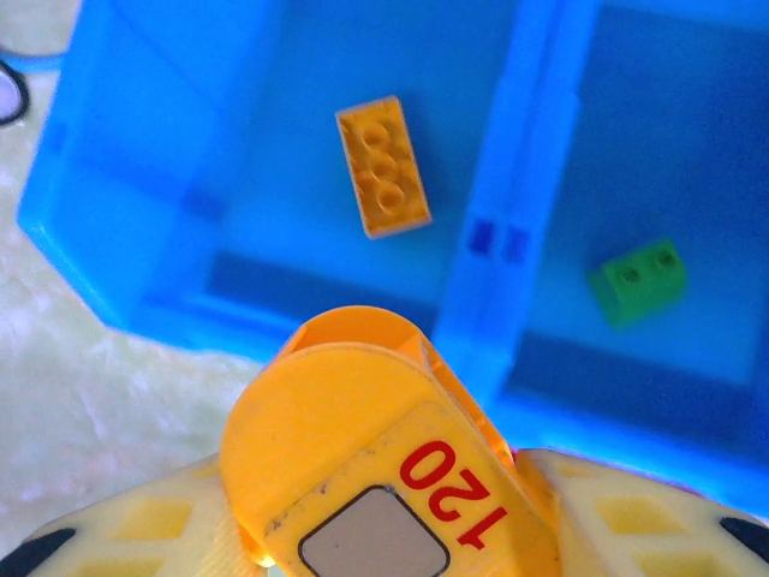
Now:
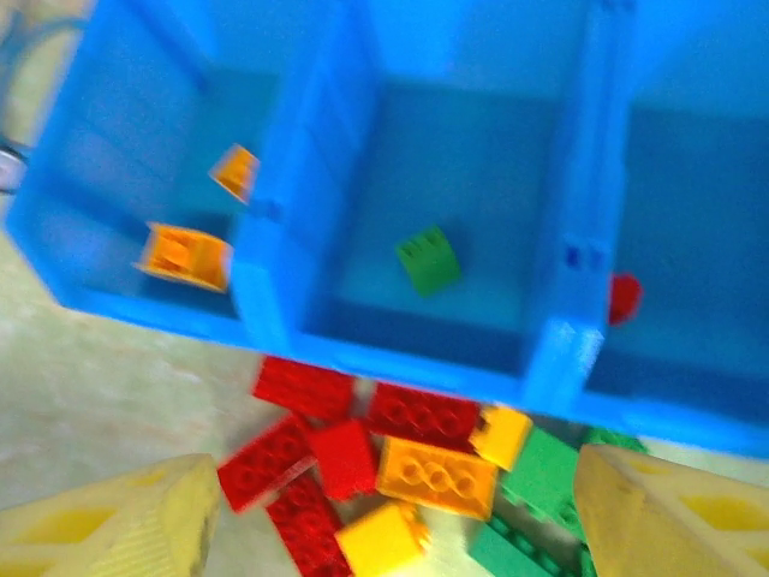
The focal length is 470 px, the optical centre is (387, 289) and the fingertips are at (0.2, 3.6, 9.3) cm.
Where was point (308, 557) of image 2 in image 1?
out of view
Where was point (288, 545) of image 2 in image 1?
out of view
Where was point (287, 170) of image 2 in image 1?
[529, 180]
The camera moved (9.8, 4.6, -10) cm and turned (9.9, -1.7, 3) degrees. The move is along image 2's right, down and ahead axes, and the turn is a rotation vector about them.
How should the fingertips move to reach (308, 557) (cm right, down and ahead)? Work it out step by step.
Same point in image 1: out of view, so can't triangulate
Depth ≈ 27.1 cm
Right of the camera ≈ -4.7 cm
Down from the camera ≈ 15.6 cm
From the fingertips = (right, down, depth) - fingertips = (-4.7, 15.6, 27.1) - (0.2, 3.6, 9.3) = (-4.9, 12.0, 17.8) cm
Between the fingers? no
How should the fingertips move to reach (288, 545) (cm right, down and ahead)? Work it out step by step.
Same point in image 1: out of view, so can't triangulate
Depth ≈ 27.8 cm
Right of the camera ≈ -5.9 cm
Down from the camera ≈ 15.3 cm
From the fingertips = (right, down, depth) - fingertips = (-5.9, 15.3, 27.8) - (0.2, 3.6, 9.3) = (-6.1, 11.7, 18.5) cm
Between the fingers? no
